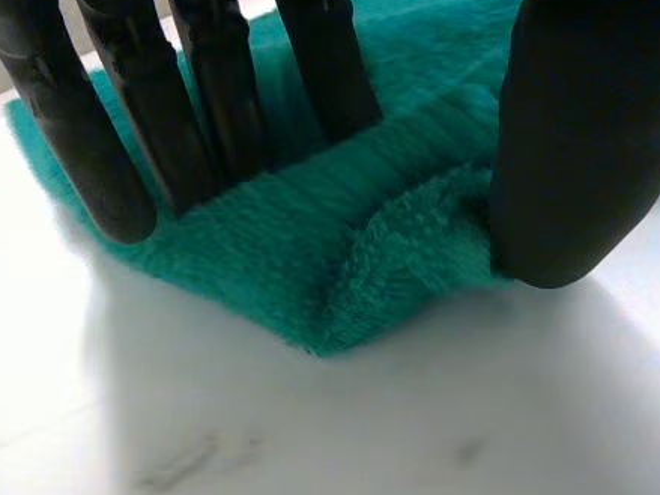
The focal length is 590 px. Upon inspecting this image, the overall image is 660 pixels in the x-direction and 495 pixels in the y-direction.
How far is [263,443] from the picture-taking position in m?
0.110

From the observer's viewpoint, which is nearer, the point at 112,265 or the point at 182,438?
the point at 182,438

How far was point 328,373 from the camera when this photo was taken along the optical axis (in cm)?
11.9

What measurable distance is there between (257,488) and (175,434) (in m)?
0.026

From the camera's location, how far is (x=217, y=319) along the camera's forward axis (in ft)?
0.481

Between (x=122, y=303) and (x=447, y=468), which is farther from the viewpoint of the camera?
(x=122, y=303)

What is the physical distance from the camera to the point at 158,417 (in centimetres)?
12.5

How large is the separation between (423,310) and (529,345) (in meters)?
0.024

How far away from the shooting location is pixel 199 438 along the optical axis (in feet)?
0.381

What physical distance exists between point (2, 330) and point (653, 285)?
179 millimetres

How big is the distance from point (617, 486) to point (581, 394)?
16 millimetres

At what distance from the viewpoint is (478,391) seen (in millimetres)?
104

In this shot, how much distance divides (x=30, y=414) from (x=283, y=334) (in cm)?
6.8

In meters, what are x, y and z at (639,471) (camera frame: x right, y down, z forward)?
(0.044, 0.032, 0.085)

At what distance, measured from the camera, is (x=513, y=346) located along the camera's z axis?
0.109 metres

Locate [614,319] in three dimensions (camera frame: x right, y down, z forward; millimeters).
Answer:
(50, 13, 107)

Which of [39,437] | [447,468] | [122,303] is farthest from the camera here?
[122,303]

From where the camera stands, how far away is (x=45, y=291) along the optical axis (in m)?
0.192

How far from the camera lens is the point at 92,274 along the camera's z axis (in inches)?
7.49

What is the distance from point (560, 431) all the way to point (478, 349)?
0.072 ft

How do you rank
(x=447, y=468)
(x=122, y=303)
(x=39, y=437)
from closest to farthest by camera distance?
1. (x=447, y=468)
2. (x=39, y=437)
3. (x=122, y=303)

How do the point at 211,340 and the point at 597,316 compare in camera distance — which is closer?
the point at 597,316

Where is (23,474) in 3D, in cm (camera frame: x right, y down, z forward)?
(-6.7, 5.0, 12.5)
